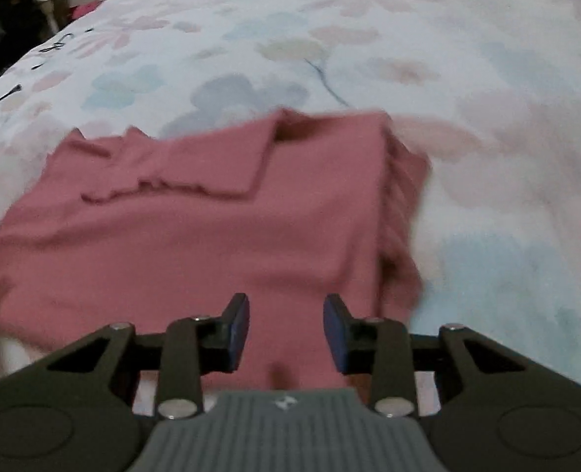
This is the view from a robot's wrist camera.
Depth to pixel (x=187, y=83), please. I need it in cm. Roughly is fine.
47
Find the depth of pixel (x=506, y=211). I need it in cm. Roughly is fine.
25
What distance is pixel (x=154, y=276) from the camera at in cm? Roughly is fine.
24
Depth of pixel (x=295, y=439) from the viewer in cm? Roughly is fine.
5
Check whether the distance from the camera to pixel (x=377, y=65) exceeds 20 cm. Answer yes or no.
Yes
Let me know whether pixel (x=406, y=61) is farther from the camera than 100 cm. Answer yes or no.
No
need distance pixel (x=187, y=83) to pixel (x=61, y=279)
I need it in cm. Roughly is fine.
33
